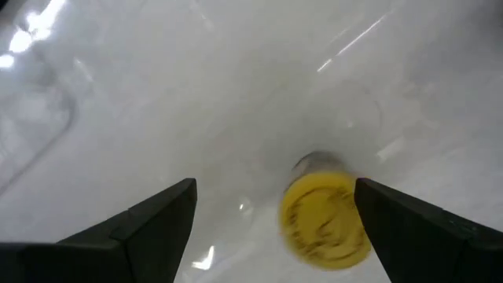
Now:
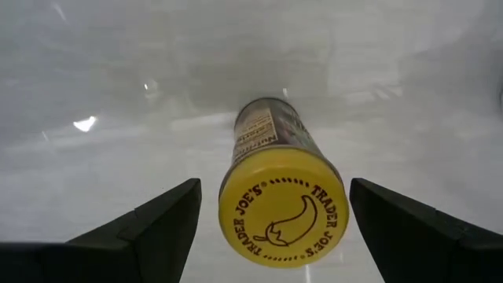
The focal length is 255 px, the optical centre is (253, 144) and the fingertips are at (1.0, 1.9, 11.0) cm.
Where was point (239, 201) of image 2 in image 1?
[290, 217]
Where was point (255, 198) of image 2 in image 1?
[299, 210]
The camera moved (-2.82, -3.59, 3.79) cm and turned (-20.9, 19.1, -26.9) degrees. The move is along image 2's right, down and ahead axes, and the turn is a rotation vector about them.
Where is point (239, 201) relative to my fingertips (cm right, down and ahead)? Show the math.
In image 1: (290, 217)
Lens distortion: small
Without the rotation = (290, 217) rotated by (20.9, -19.1, 26.9) degrees = (191, 114)
Shift in y = 114 - 201 = -87 px
Pixels from centre = 114 - 144 = -30 px
Depth = (focal length * move down - pixels from centre * move ahead) / shift = (255 * (-3.59) - (-30) * 3.79) / (-87) = (-915.45 - (-113.7)) / (-87) = -801.75 / (-87) = 9.2 cm
Right of the camera = (x - centre x) * depth / focal length = (239 - 253) * 9.2 / 255 = -0.5 cm
Down from the camera = (y - centre y) * depth / focal length = (201 - 144) * 9.2 / 255 = 2.1 cm
From the fingertips = (right, down, depth) - fingertips = (-0.5, 2.1, 9.2) - (1.0, 1.9, 11.0) = (-1.5, 0.2, -1.8) cm
Between the fingers? yes
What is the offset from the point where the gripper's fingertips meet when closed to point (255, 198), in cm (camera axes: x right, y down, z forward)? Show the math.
In image 1: (299, 210)
Lens distortion: small
Without the rotation = (299, 210) rotated by (20.9, -19.1, 26.9) degrees = (203, 112)
Shift in y = 112 - 198 = -86 px
Pixels from centre = 112 - 144 = -32 px
Depth = (focal length * move down - pixels from centre * move ahead) / shift = (255 * (-3.59) - (-32) * 3.79) / (-86) = (-915.45 - (-121.28)) / (-86) = -794.17 / (-86) = 9.2 cm
Right of the camera = (x - centre x) * depth / focal length = (255 - 253) * 9.2 / 255 = 0.1 cm
Down from the camera = (y - centre y) * depth / focal length = (198 - 144) * 9.2 / 255 = 1.9 cm
From the fingertips = (right, down, depth) - fingertips = (0.1, 1.9, 9.2) - (1.0, 1.9, 11.0) = (-0.9, 0.0, -1.8) cm
Between the fingers? yes
